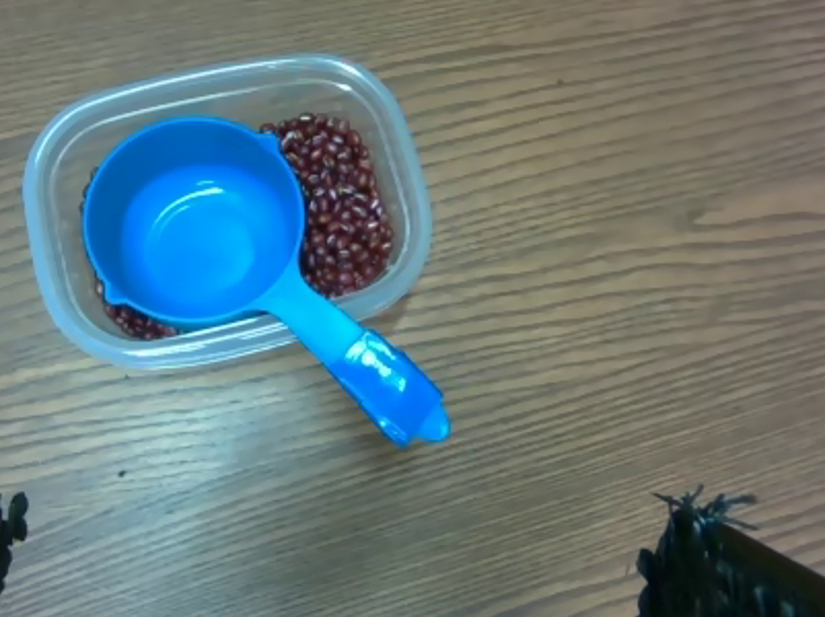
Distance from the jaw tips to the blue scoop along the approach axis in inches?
8.9

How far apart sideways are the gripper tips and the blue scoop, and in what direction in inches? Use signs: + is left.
+2.7

